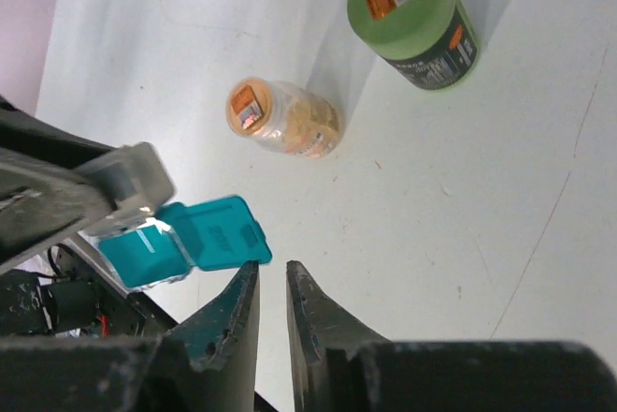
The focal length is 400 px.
**What's the pale beige bottle located at column 283, row 117's width in centimetres?**
approximately 4.7 centimetres

**How much is the distance from the green bottle located at column 415, row 29 to the pale beige bottle located at column 283, row 117 in centimetres?**
approximately 9.9 centimetres

**Next: the pale beige bottle located at column 283, row 117 or the green bottle located at column 415, row 29, which is closer to the camera?**
the green bottle

